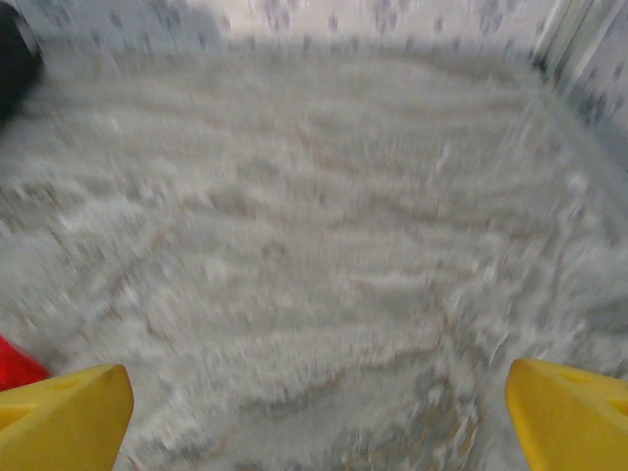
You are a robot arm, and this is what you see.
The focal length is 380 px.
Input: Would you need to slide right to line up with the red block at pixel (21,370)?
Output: nope
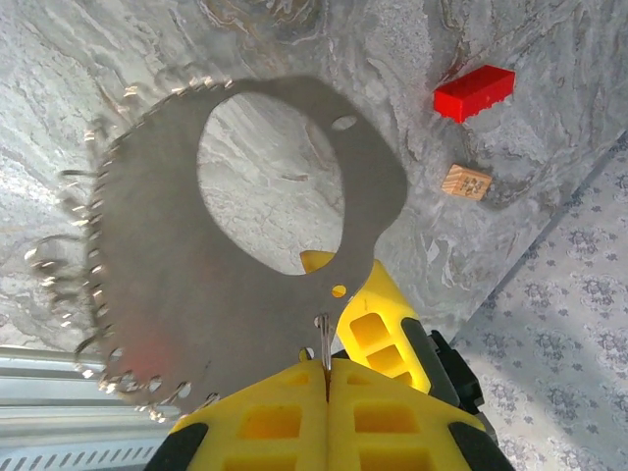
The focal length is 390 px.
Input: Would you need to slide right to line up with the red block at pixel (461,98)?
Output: yep
